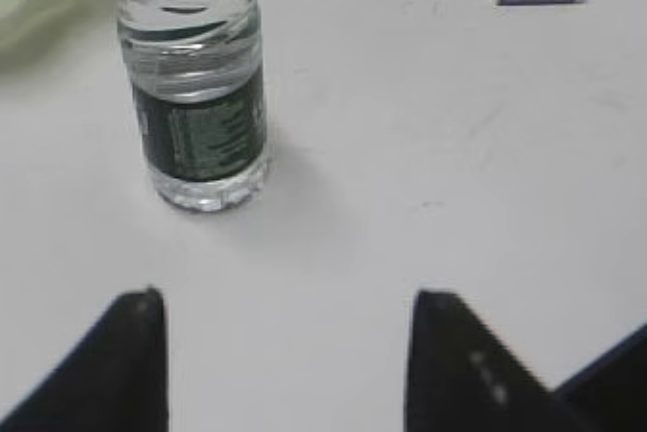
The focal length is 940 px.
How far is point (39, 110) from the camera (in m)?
0.488
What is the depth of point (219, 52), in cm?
36.7
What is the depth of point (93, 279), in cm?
41.4
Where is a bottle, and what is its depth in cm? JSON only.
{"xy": [189, 6], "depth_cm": 35.3}
